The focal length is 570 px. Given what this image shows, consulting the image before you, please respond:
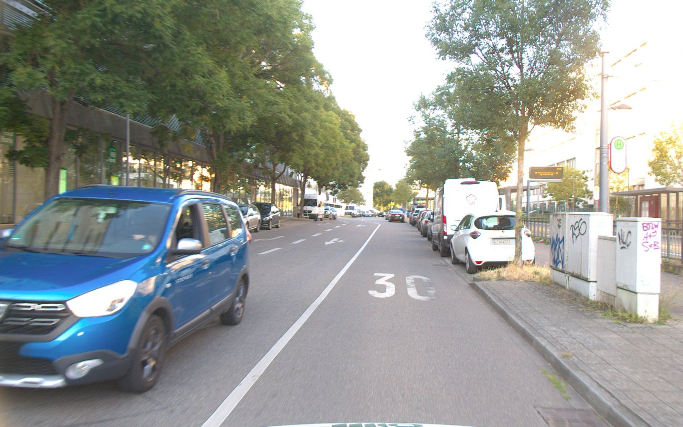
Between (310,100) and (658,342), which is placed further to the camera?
(310,100)

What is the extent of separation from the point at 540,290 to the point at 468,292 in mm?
1488

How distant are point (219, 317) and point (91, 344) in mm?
2516

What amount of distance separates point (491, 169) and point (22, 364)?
72.1 ft

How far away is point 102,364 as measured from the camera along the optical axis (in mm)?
4149

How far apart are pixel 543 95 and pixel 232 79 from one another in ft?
26.6

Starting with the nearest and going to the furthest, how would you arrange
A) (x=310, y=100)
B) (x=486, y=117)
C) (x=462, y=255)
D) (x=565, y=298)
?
(x=565, y=298)
(x=486, y=117)
(x=462, y=255)
(x=310, y=100)

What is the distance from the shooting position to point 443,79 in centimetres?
1399

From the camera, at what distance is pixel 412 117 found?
86.4 ft

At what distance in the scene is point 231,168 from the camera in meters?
26.8

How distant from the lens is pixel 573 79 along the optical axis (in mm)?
11700

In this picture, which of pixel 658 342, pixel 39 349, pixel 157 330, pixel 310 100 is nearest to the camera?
pixel 39 349

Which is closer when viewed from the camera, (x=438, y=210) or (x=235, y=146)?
(x=438, y=210)

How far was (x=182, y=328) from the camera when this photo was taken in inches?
212

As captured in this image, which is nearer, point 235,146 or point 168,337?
point 168,337

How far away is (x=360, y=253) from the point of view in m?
21.3

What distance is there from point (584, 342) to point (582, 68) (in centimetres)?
672

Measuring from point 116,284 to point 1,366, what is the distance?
915 mm

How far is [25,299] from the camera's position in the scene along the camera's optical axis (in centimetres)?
411

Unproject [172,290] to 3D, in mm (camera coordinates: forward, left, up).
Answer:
(5099, 1552, -681)

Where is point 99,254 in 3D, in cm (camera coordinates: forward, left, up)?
(510, 220, -38)

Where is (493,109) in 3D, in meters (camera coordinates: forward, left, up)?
(13.06, -3.33, 2.18)

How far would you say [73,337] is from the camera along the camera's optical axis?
408cm
